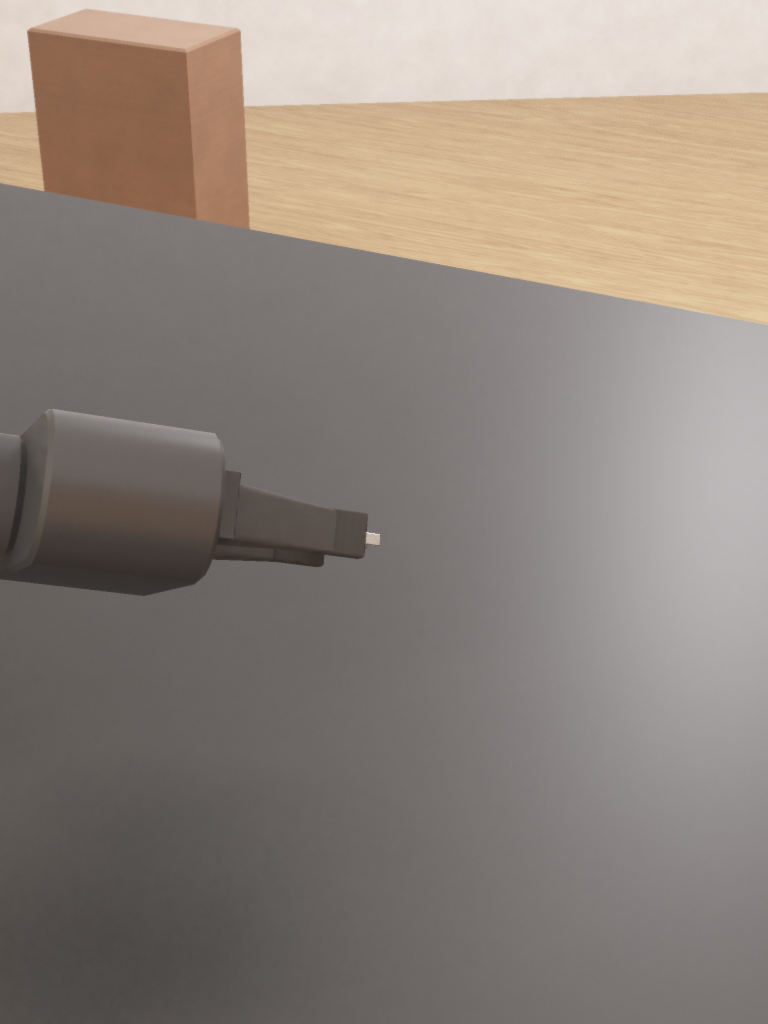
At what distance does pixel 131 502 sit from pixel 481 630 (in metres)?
0.251

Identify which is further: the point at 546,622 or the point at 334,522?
the point at 546,622

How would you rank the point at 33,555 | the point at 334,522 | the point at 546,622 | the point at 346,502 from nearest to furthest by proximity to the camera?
the point at 33,555 < the point at 334,522 < the point at 546,622 < the point at 346,502

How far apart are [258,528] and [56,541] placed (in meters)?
0.077

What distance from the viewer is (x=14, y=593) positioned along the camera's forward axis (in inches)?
31.58

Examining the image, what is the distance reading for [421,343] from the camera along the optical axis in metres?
1.056

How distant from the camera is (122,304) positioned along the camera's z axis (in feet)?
3.653

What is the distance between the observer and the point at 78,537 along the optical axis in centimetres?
56.5

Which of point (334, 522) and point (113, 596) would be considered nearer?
point (334, 522)

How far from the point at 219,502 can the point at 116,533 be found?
3.7 centimetres

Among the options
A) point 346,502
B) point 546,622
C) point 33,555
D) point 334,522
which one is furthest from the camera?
point 346,502

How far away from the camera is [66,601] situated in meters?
0.796

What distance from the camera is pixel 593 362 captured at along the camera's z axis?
103.0 cm

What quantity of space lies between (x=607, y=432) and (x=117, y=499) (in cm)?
44.1

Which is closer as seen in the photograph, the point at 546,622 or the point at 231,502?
the point at 231,502

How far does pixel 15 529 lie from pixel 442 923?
8.28 inches

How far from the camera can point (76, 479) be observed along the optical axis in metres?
0.561

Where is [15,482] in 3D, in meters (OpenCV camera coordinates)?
(-0.132, -0.011, 0.600)

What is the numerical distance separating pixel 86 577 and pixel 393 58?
3.377 m

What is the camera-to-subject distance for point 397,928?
60.5 cm

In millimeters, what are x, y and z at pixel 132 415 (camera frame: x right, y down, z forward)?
(-146, -56, 969)

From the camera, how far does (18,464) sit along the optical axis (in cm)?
60.3

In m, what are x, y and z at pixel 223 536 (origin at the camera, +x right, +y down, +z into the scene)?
(-0.056, 0.009, 0.582)
